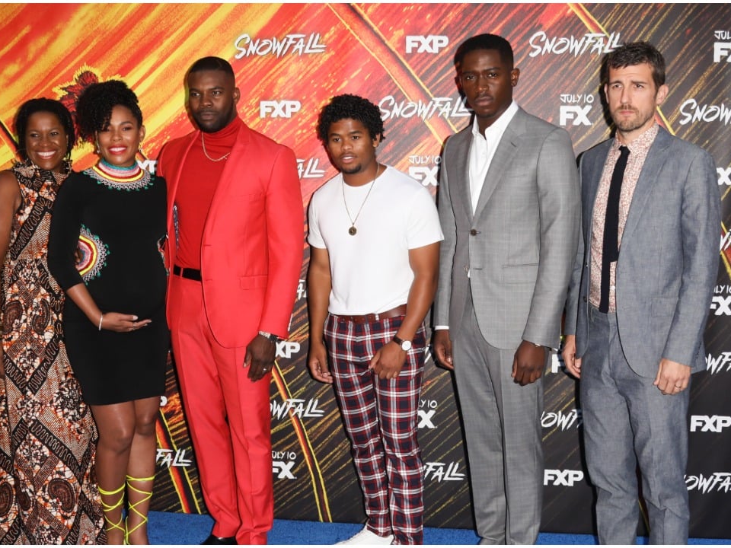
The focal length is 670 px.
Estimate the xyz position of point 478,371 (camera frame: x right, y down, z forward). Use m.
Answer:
(0.45, 0.39, 2.66)

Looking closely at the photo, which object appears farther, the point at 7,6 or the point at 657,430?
the point at 7,6

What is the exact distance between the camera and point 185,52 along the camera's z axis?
133 inches

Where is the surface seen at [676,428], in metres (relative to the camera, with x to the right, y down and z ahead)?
(1.11, 0.55, 2.40)

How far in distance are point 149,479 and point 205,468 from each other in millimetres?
264

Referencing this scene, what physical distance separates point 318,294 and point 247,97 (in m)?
1.16

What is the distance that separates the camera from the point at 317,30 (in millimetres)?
3304

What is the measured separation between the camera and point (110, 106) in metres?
2.61

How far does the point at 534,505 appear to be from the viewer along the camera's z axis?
2.62m

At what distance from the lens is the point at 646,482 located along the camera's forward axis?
248cm

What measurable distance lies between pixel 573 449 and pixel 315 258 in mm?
1667

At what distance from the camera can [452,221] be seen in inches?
107

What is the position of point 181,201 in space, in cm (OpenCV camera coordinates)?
(-77, -31, 280)

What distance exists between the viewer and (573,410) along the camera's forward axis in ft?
11.1

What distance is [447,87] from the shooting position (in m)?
3.29

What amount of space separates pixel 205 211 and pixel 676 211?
1787 mm

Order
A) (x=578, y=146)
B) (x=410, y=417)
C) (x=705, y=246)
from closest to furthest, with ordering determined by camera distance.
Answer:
(x=705, y=246) → (x=410, y=417) → (x=578, y=146)

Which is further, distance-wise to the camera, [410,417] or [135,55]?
[135,55]

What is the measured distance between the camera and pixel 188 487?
3.59 m

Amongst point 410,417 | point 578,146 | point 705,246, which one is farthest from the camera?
point 578,146

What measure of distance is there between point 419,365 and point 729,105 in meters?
1.93

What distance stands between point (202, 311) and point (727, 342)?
248cm

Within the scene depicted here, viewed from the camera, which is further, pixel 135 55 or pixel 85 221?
pixel 135 55
